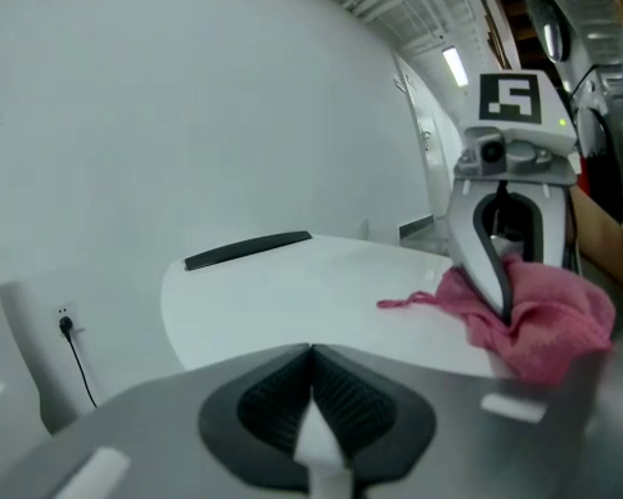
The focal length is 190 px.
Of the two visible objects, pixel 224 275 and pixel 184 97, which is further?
pixel 184 97

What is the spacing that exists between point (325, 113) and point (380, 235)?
0.779 meters

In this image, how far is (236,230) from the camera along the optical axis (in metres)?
0.619

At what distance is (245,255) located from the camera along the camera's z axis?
15.06 inches

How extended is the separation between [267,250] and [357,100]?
1.270 m

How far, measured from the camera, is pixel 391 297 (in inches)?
7.12

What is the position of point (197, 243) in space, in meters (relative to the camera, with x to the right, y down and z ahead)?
(-0.349, -0.017, 0.538)

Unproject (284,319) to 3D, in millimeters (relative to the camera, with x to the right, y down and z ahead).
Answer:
(-24, 62, 164)

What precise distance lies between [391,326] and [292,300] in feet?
0.327

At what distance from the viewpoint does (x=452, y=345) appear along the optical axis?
0.107 metres

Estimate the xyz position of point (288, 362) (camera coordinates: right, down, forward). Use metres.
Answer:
(-0.012, 0.058, 0.090)

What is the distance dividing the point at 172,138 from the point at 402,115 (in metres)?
1.941

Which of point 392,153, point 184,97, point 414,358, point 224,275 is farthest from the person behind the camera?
point 392,153

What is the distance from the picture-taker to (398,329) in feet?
0.440

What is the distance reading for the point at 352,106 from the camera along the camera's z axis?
3.429ft

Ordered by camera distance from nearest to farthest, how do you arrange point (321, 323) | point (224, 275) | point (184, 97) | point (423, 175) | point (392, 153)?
point (321, 323) < point (224, 275) < point (184, 97) < point (392, 153) < point (423, 175)

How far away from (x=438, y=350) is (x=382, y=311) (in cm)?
5.9

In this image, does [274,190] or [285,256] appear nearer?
[285,256]

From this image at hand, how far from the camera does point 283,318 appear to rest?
0.543 feet

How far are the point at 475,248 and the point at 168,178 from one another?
68.5 centimetres

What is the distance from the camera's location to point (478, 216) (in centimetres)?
11.5

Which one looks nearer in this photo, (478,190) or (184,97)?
(478,190)

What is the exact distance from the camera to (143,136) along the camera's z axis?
0.417 m
